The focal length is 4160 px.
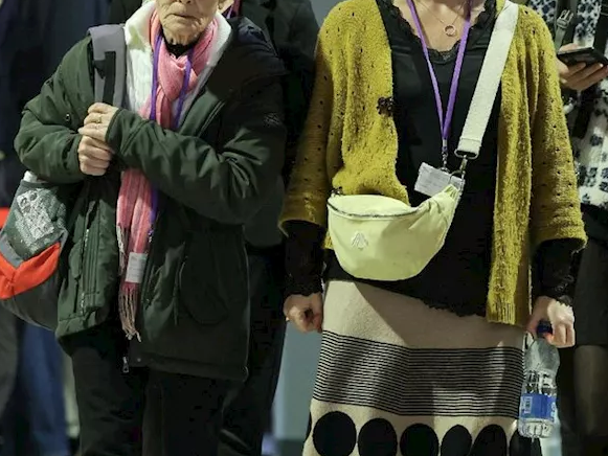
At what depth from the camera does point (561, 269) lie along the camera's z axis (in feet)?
25.1

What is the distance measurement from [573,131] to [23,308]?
141cm

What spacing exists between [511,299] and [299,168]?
49 cm

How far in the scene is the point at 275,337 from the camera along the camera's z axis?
866 centimetres

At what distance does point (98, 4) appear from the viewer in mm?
13171

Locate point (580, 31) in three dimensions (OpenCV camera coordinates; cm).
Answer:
(57, -41, 860)

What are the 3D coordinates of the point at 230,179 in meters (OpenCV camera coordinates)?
(-0.13, -0.09, 7.51)

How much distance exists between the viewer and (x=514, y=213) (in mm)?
7503

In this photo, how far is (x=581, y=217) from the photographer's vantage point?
7882 mm

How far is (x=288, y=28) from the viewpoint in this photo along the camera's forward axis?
8.66m

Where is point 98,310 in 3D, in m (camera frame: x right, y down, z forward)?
(-0.37, 0.15, 7.54)

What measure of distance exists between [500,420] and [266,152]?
0.65 metres

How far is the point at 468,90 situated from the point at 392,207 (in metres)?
0.38

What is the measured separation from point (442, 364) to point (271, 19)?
4.50ft

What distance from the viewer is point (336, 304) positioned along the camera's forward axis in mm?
7575

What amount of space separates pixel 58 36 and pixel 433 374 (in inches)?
223

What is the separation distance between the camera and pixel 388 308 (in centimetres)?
749

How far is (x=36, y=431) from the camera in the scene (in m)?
13.3
